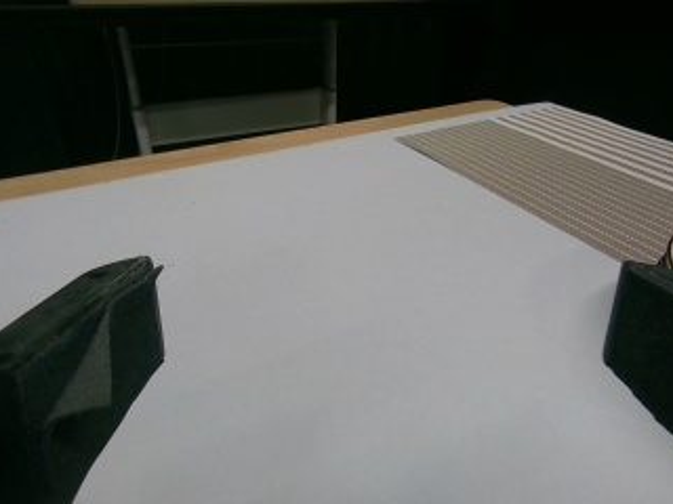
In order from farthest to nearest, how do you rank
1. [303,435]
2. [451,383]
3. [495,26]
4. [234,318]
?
[495,26], [234,318], [451,383], [303,435]

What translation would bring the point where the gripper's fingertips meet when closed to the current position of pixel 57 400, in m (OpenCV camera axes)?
(-0.048, 0.013, -0.052)

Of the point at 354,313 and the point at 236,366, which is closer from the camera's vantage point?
the point at 236,366

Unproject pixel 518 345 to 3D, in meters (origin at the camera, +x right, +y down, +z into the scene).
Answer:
(0.101, 0.052, 0.251)

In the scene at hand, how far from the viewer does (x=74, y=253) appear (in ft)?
1.008

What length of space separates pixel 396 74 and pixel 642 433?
1674 millimetres

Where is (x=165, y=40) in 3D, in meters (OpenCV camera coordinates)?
(-0.561, -0.693, 1.483)

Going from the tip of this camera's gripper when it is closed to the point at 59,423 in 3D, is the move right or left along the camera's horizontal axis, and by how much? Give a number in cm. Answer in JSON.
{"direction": "left", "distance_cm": 4.8}

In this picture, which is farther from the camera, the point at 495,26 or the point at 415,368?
the point at 495,26

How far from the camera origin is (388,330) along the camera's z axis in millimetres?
256

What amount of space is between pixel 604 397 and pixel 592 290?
0.302 feet

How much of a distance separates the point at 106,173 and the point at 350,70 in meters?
1.499

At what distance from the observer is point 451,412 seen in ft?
0.695

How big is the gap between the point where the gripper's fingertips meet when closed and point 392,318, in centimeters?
15.8

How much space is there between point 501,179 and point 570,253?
0.121 metres

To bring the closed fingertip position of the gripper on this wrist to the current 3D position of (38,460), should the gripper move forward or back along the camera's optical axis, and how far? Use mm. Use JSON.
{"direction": "back", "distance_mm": 56}

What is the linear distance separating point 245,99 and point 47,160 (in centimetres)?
68.6

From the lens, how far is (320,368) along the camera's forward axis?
23.1cm

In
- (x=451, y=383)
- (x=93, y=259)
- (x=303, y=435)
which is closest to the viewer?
(x=303, y=435)

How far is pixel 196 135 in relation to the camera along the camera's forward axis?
5.430 ft

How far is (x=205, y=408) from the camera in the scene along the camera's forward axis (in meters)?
0.208

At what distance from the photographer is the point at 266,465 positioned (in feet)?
0.611

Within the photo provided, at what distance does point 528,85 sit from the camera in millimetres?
1173

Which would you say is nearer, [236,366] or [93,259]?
[236,366]

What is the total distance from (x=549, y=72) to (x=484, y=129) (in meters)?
0.720

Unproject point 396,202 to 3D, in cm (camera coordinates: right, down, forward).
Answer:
(5.1, -4.2, 38.5)

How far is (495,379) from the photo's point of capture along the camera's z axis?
0.230 meters
